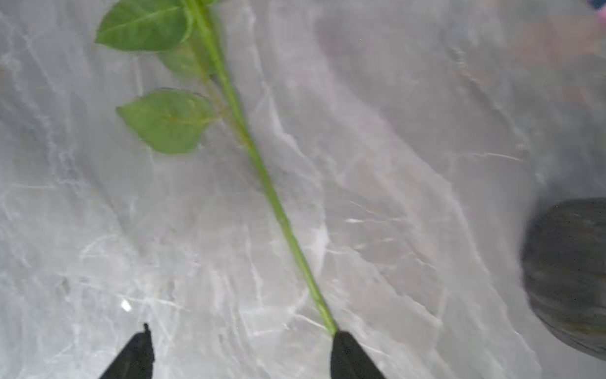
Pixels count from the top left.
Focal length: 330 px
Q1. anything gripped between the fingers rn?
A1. No, nothing between them

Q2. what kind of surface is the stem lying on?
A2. Grey marble-look surface

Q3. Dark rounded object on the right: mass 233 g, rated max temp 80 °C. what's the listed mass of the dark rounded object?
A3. 233 g

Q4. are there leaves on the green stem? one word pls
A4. Yes

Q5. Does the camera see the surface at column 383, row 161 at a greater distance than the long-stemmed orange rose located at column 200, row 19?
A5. yes

